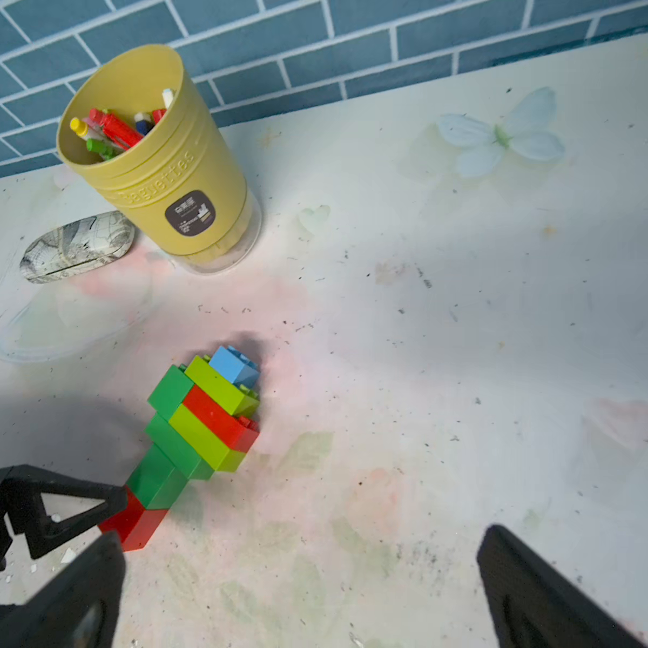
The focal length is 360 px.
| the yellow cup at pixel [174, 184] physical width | 11.0 cm |
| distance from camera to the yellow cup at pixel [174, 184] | 29.4 cm |
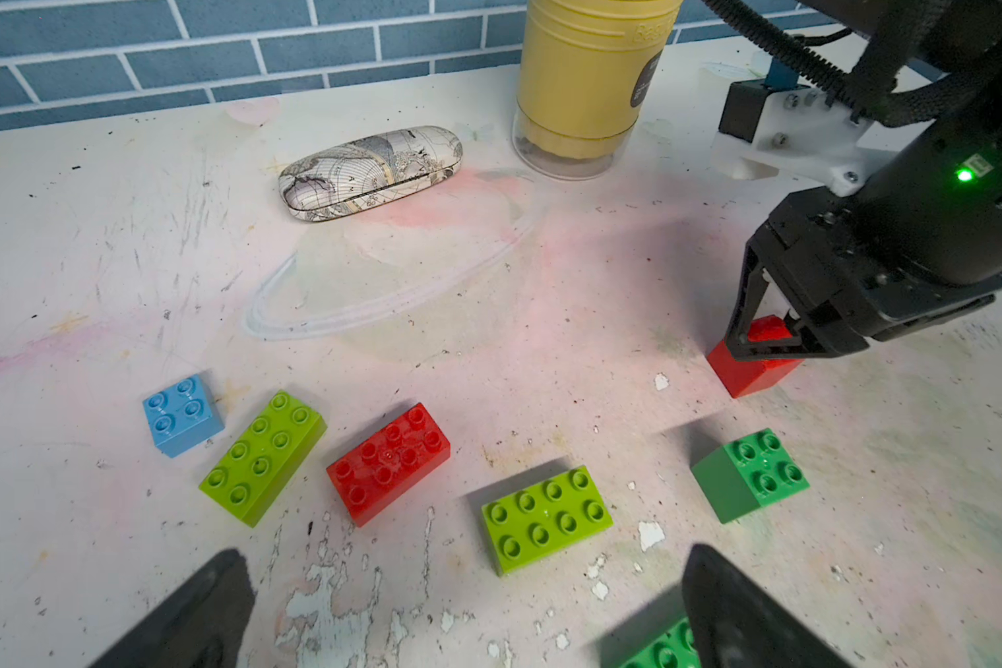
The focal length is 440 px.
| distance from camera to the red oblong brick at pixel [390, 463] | 25.0 cm |
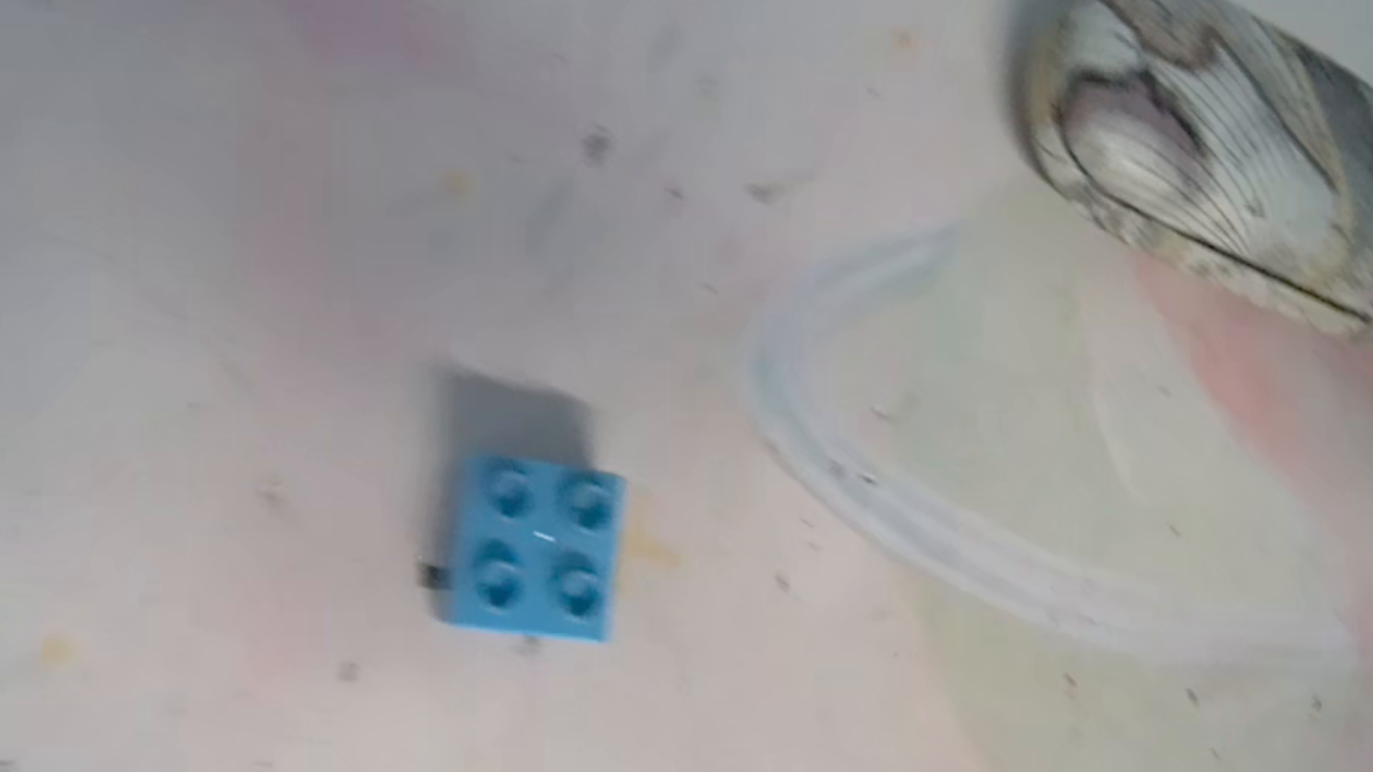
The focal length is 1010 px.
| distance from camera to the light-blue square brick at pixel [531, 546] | 20.2 cm |
